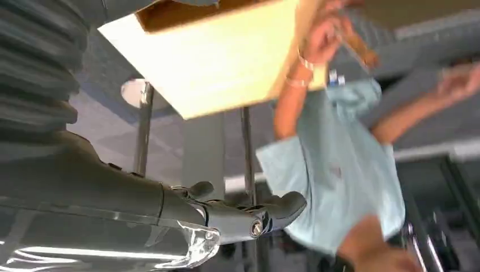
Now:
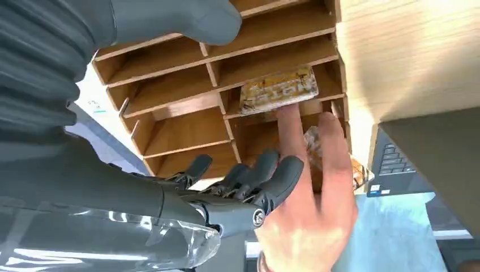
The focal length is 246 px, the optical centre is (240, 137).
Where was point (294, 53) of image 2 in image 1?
out of view
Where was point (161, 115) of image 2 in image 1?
out of view
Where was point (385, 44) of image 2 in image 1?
out of view
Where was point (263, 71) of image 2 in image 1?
out of view
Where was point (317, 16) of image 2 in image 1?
out of view
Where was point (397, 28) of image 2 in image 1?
out of view
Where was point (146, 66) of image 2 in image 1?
out of view
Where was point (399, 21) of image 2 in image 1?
out of view
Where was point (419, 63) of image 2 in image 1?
out of view
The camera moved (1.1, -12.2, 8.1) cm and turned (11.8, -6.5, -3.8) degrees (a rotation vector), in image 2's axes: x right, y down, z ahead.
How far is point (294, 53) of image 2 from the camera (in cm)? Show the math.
Same point in image 1: out of view, so can't triangulate
Depth ~ 21.4 cm
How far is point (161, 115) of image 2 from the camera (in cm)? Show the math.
Same point in image 1: out of view, so can't triangulate
Depth ~ 28.7 cm
